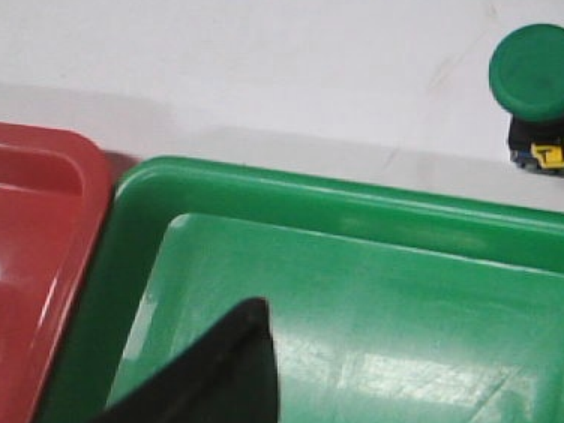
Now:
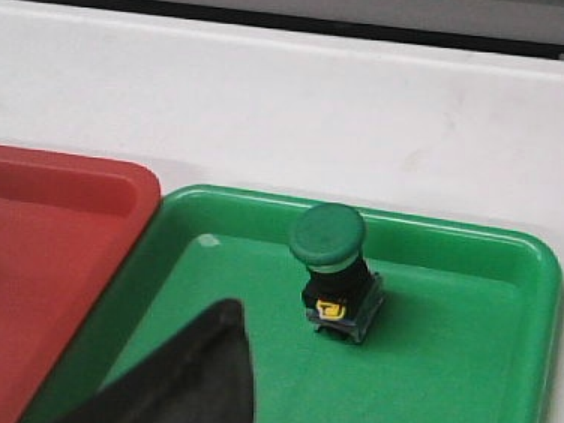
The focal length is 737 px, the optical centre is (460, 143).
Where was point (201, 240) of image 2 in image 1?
[180, 223]
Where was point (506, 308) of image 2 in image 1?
out of view
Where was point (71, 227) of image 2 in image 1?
[20, 208]
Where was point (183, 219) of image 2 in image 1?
[148, 204]
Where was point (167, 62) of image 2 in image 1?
out of view
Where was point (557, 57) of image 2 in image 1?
out of view
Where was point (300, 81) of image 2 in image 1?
out of view
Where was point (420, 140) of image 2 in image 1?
[449, 41]
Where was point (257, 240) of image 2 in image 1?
[248, 220]
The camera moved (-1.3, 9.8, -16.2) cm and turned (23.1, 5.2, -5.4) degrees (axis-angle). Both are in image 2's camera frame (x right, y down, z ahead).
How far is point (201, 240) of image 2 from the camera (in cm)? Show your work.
In image 1: (180, 223)
Lens distortion: small
Corrected for the turn = (180, 223) rotated by (-23.1, -5.2, 5.4) degrees = (32, 530)
Parallax in y = 530 - 240 = 290 px
Pixels from centre = 530 - 143 = 387 px
Depth = (focal length * move down - pixels from centre * move ahead) / parallax = (737 * 9.8 - 387 * (-16.2)) / 290 = (7222.6 - (-6269.4)) / 290 = 13492 / 290 = 46.5 cm
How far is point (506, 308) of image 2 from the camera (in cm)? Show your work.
In image 1: out of view, so can't triangulate
Depth by eye: about 42.1 cm
